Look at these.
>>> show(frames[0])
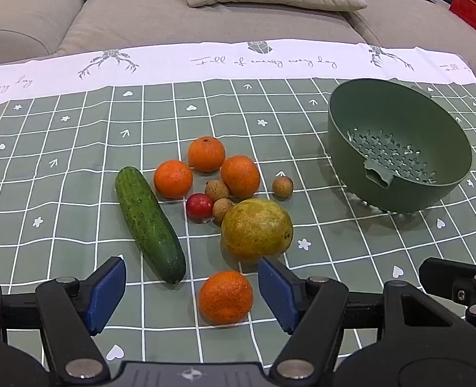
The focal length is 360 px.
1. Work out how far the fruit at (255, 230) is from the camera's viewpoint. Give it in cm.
31.1
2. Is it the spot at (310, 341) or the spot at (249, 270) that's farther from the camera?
spot at (249, 270)
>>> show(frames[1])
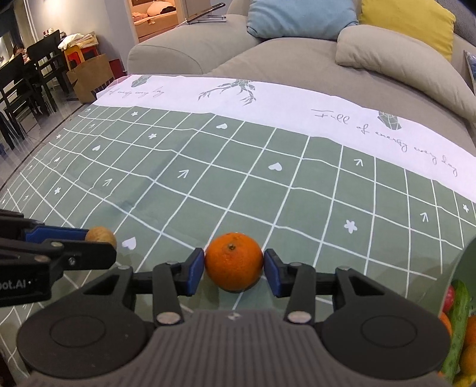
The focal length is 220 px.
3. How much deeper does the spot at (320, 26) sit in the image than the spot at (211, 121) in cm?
26.6
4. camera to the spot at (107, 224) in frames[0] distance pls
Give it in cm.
36.6
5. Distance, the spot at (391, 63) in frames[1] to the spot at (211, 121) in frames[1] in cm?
45.0
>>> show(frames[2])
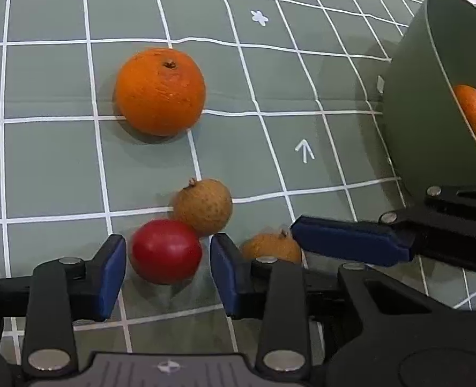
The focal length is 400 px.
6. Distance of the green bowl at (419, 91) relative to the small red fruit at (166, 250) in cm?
16.7
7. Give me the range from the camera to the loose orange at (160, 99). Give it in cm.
17.4
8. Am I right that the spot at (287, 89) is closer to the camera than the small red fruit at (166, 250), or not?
Nope
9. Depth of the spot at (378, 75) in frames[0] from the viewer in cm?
63.4
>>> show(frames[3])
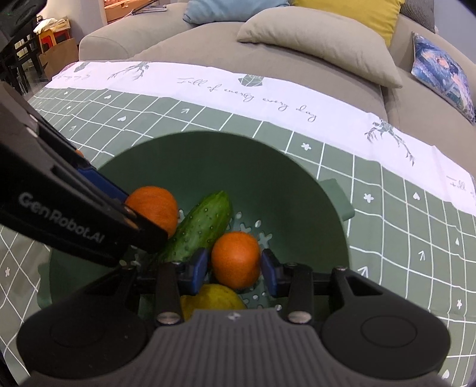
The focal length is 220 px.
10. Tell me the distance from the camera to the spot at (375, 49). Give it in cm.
40.1
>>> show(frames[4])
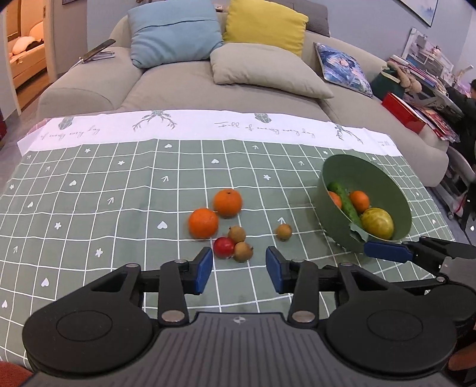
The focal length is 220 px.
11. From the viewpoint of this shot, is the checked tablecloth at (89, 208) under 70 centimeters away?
Yep
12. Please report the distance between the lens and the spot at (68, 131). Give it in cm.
43.9
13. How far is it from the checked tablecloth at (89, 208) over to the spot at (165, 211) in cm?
13.6
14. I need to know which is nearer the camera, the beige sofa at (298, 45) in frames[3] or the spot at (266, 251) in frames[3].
spot at (266, 251) in frames[3]
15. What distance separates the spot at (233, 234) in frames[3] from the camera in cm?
16.9
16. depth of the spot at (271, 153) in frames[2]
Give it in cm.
22.5
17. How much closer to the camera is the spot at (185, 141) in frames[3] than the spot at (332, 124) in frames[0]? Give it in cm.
20.5
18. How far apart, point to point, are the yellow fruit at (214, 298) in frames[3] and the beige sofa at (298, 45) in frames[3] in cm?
57.2
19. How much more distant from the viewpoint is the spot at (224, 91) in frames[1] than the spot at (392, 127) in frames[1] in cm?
9.7
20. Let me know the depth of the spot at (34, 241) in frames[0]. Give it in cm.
33.6
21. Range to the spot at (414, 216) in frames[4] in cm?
43.6
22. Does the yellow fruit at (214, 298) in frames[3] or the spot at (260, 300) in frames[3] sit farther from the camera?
spot at (260, 300) in frames[3]
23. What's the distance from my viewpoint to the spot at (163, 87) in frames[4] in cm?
65.0
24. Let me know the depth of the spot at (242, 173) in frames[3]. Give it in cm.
18.9
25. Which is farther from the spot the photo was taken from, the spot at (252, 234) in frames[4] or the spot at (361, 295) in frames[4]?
spot at (252, 234) in frames[4]
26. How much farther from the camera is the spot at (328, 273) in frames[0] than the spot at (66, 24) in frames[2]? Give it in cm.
15.3
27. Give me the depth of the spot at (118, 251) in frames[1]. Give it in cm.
19.8
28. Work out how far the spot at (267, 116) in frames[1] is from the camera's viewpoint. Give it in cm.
31.6
